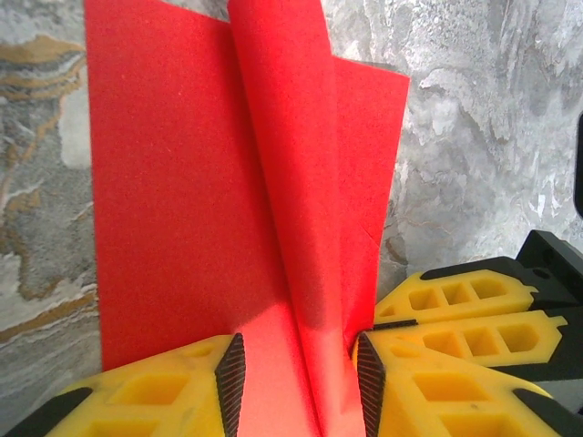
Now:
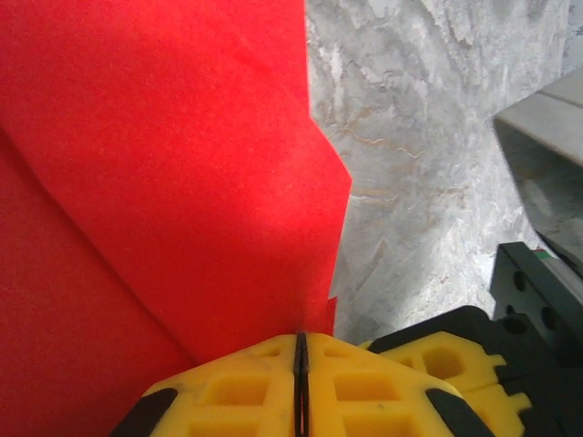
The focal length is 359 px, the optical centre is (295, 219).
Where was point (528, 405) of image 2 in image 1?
moved
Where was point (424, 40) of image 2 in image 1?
[469, 144]
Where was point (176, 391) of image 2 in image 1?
on the gripper
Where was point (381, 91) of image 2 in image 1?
[432, 186]
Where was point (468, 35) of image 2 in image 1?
[506, 133]
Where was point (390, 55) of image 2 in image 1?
[442, 159]
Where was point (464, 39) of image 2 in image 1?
[502, 136]
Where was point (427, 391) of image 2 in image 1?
on the gripper
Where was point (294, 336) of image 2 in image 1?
on the gripper
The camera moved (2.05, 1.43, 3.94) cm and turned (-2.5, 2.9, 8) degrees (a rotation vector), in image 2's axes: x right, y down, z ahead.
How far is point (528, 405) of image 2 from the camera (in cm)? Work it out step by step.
Match in image 1: it moved, so can't triangulate
Estimated depth ≈ 8.4 cm
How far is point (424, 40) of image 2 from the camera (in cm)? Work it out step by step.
Match in image 1: (469, 144)
Lens distortion: small
Corrected for the turn = (469, 144) rotated by (2.5, -2.9, -8) degrees = (436, 107)
Shift in y = 107 − 40 = 67 px
Pixels from centre = 107 − 219 = -112 px
Depth = (focal length × move down − pixels from centre × move ahead) ÷ shift = (359 × 1.43 − (-112) × 3.94) ÷ 67 = (513.37 − (-441.28)) ÷ 67 = 954.65 ÷ 67 = 14.2 cm
